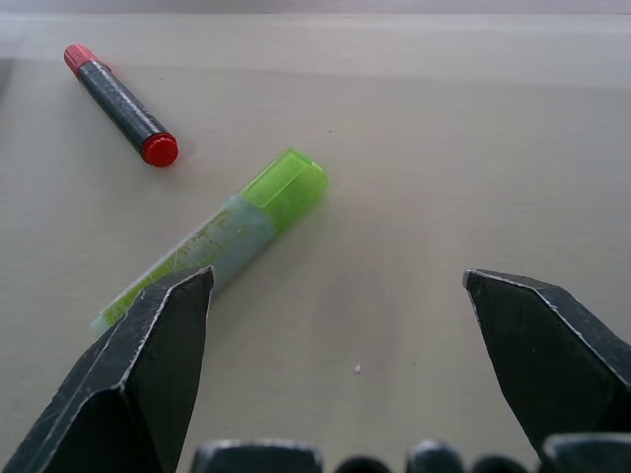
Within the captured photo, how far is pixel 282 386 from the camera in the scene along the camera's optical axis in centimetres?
13.3

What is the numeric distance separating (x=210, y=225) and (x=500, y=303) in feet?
0.374

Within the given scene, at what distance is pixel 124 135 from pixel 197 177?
0.059 m

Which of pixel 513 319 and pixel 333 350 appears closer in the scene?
pixel 513 319

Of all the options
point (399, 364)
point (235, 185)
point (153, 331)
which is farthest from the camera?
point (235, 185)

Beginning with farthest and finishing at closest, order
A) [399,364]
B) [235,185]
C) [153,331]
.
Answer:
[235,185]
[399,364]
[153,331]

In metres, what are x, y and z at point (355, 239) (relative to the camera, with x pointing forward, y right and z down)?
(0.162, 0.019, 0.001)

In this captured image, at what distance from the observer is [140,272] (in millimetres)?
169

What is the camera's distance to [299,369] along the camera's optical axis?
0.449ft

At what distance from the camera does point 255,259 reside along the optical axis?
0.540ft

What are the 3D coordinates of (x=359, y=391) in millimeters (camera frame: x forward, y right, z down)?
(131, 16, 52)

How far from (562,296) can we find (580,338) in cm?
1.2

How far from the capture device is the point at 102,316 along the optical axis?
157 mm

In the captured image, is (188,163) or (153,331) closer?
(153,331)

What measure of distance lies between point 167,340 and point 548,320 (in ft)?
0.225

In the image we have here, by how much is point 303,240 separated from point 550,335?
0.355 feet

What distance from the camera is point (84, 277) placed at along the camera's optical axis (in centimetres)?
17.1

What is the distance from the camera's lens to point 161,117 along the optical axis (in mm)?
216

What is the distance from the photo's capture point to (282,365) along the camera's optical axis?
13.8cm

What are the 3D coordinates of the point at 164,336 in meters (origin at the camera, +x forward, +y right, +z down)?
(0.068, -0.026, 0.018)

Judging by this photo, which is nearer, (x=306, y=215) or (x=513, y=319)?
(x=513, y=319)

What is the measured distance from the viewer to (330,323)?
14.5 centimetres

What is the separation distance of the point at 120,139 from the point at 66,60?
0.081 meters
